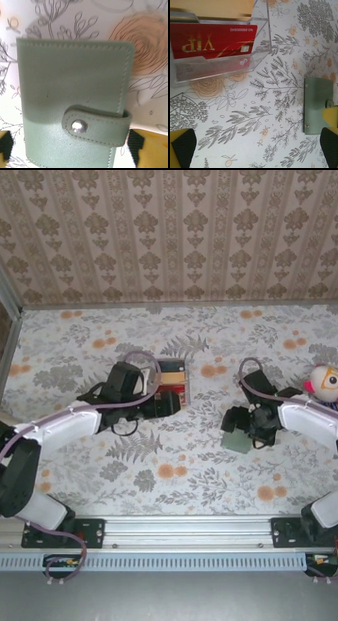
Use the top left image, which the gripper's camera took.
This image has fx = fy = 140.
[request] The card holder at pixel column 71, row 101: nearer than 4.5 cm to the end effector's fingertips? Answer yes or no.
[reply] yes
